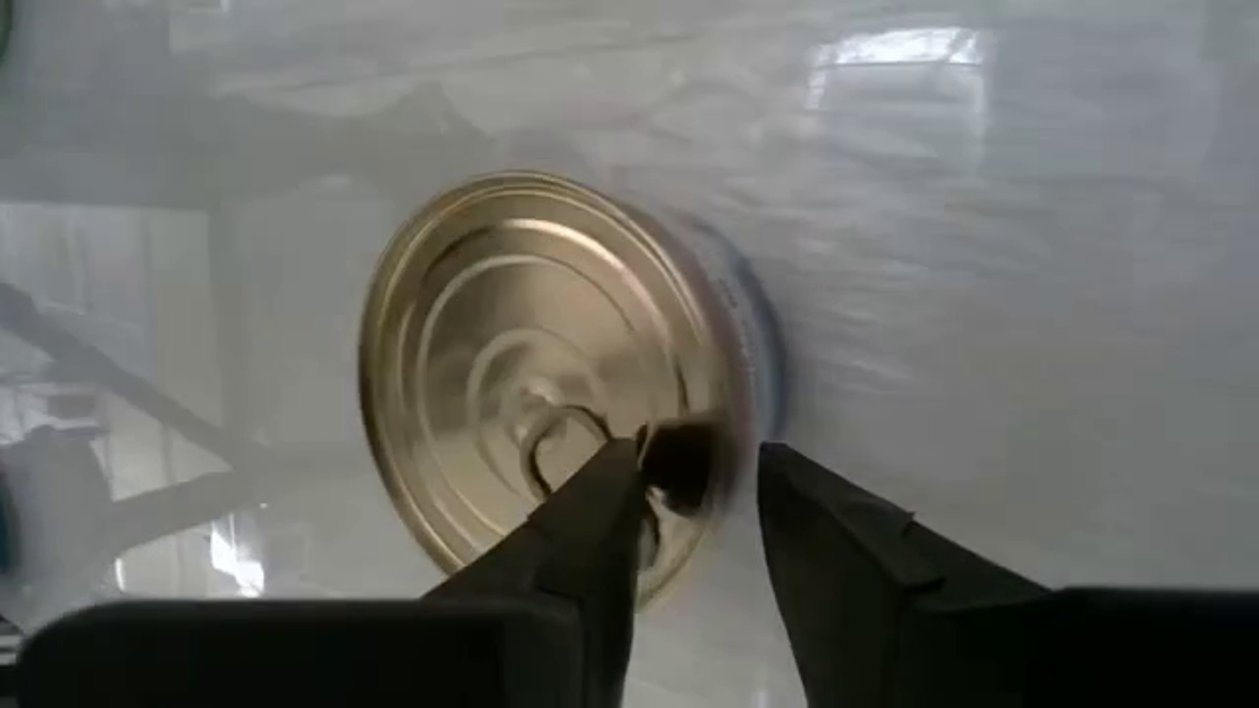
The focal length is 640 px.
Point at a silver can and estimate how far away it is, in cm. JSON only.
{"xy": [547, 303], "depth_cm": 11.6}
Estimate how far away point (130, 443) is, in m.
0.302
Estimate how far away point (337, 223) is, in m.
0.206
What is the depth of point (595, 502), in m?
0.080
